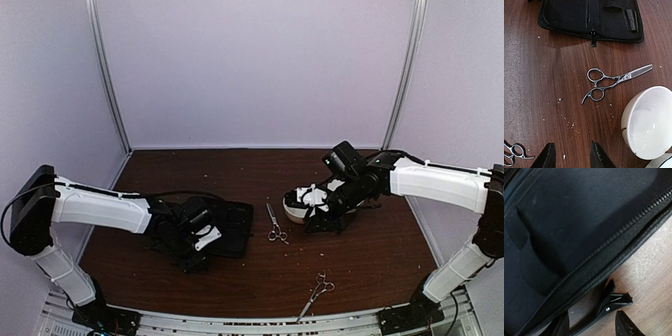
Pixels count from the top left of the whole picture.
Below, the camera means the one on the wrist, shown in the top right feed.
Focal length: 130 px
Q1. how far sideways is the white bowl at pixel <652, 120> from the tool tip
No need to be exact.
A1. right: 155 mm

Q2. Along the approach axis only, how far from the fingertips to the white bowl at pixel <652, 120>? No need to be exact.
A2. about 94 mm

